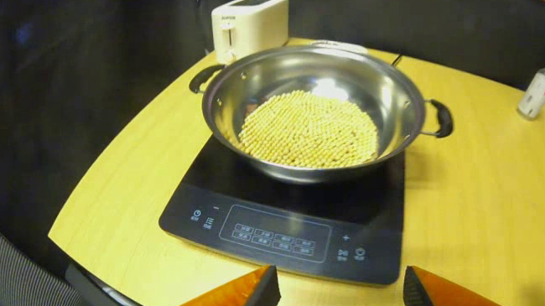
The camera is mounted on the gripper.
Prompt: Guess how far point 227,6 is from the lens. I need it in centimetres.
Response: 52.3 cm

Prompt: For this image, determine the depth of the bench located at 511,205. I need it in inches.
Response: 11.1 in

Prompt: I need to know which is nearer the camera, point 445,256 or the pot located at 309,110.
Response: point 445,256

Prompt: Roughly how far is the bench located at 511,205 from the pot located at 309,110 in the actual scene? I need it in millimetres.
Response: 359 mm

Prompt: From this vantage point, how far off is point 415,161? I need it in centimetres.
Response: 37.1 cm

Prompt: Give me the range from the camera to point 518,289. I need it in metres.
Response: 0.189 m

